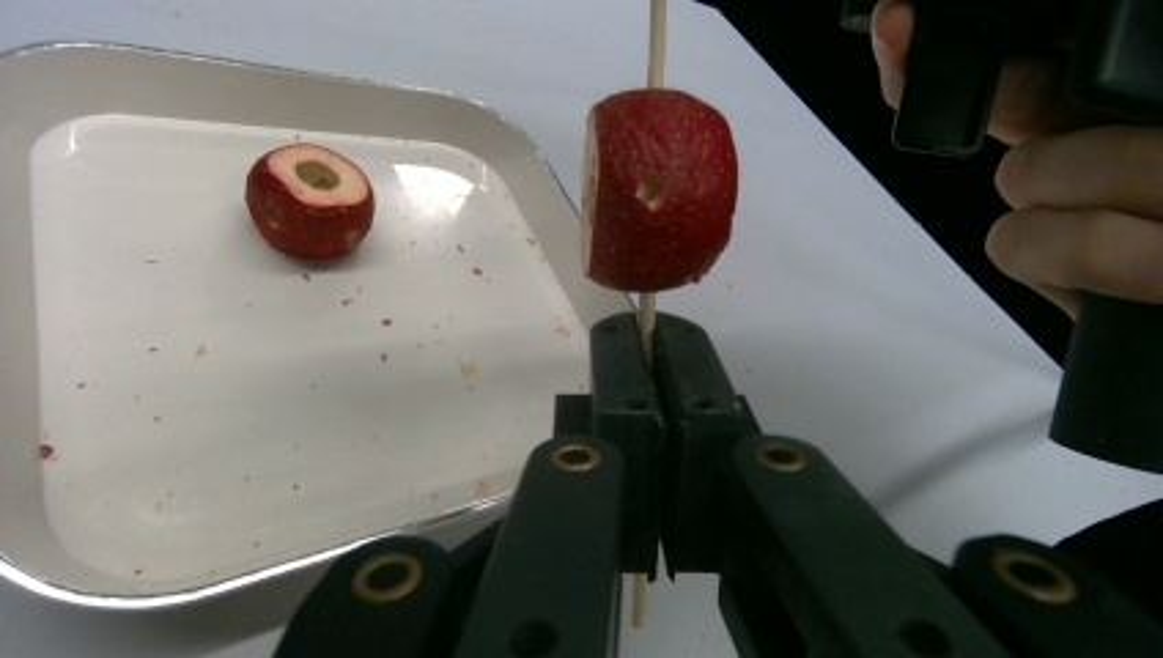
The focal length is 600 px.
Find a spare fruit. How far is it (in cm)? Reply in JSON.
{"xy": [308, 201], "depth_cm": 14.9}
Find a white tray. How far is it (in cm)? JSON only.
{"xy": [83, 546], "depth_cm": 10.4}
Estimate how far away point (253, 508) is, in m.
0.120
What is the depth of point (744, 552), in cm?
6.8
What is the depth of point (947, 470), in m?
0.244
